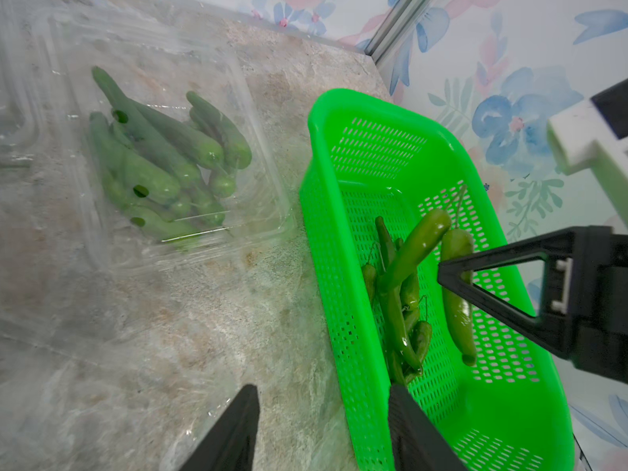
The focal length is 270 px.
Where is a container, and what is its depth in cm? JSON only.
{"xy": [159, 65], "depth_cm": 26.3}
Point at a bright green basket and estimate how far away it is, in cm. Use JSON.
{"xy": [389, 166], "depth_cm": 36.8}
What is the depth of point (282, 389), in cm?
22.7
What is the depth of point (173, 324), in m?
0.200
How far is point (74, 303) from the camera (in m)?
0.174
